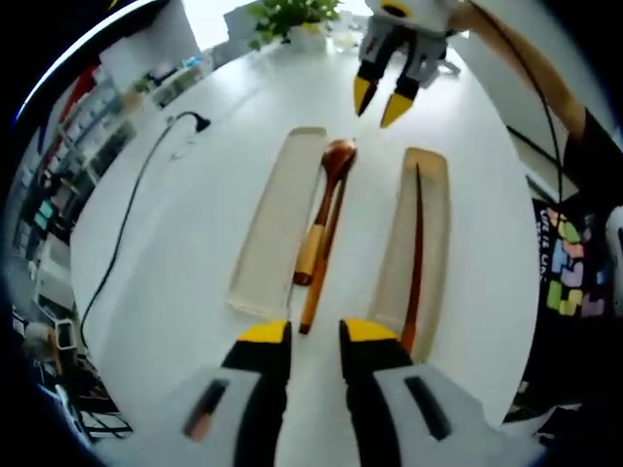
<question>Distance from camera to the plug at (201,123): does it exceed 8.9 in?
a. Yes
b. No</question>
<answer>a</answer>
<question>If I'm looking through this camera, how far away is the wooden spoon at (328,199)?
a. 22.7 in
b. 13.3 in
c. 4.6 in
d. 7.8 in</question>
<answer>d</answer>
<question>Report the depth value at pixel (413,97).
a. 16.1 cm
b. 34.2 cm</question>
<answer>a</answer>
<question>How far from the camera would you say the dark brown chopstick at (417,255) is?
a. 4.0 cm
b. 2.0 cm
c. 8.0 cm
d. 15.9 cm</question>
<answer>d</answer>
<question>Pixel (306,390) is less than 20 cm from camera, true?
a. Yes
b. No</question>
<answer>a</answer>
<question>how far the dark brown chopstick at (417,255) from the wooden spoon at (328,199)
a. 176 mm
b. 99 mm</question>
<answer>b</answer>
